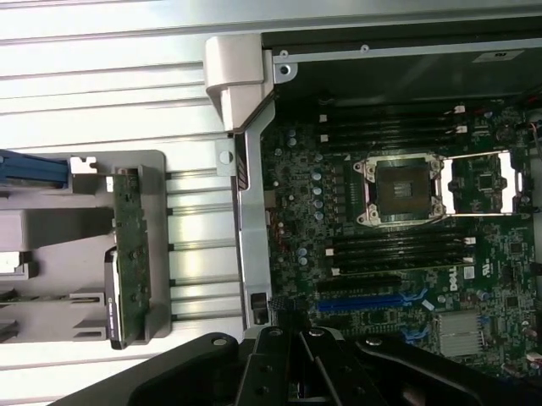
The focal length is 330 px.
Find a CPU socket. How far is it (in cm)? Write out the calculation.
Location: (401, 183)
Edge pixels: (364, 192), (439, 187)
Apparent span = sqrt((439 - 364)^2 + (192 - 187)^2) = 75 px
Physical span ≈ 8.0 cm
Depth = focal length * physical span / apparent span = 330 * 8.0 / 75 = 35.2 cm
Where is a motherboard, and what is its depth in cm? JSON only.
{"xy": [400, 211], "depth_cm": 35.3}
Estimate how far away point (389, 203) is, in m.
0.352
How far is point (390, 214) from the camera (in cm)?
35.3
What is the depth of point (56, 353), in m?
0.372
